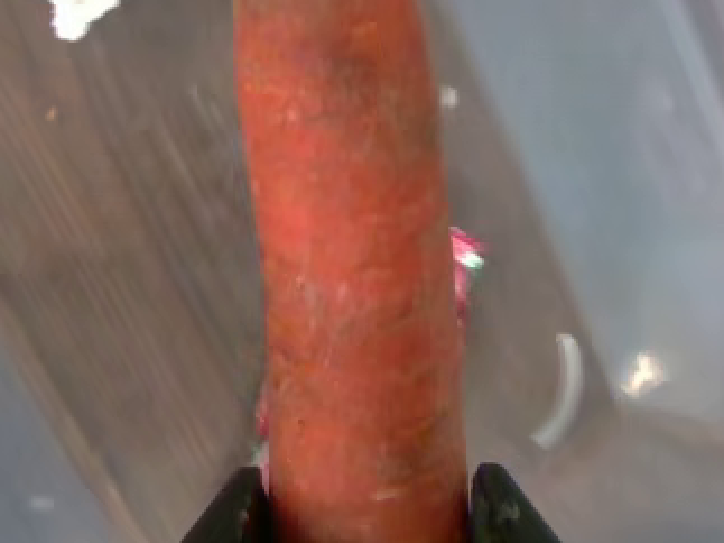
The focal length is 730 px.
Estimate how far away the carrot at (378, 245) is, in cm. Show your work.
True size ≈ 2.2 cm
Endpoints: (261, 253), (447, 241)
Apparent size = √((447 − 261)² + (253 − 241)²) = 186 px
Distance = focal length × true size ÷ apparent size = 730 × 2.2 ÷ 186 = 8.6 cm
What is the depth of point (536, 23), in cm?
22.1
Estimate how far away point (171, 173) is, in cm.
21.3
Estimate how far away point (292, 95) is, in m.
0.08
